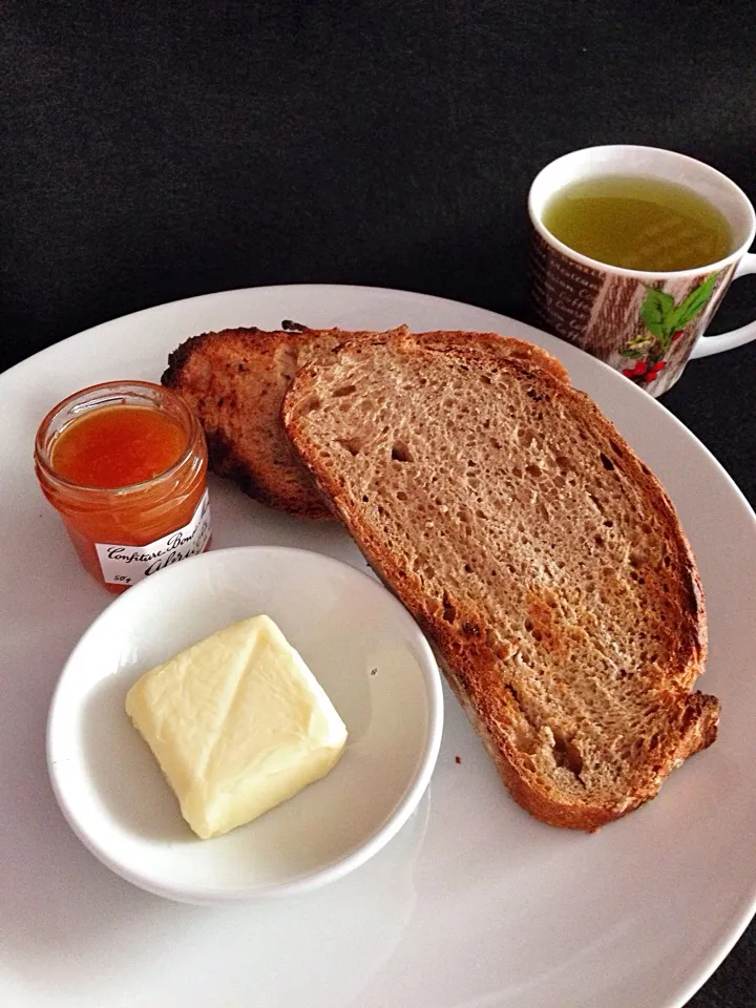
camera to the second toasted bread slice at (259, 389) distance pls
[A] 37 centimeters [B] 19 centimeters [C] 26 centimeters
[A]

camera to the glass jam jar at (125, 478) distance pls
[A] 34 centimeters [B] 11 centimeters [C] 7 centimeters [D] 20 centimeters
[A]

camera to the pat of butter at (237, 726) distance pls
[A] 15 centimeters [B] 30 centimeters [C] 7 centimeters
[B]

camera to the toasted bread slice at (519, 563) distance pls
[A] 34 centimeters [B] 74 centimeters [C] 16 centimeters [D] 159 centimeters
[A]

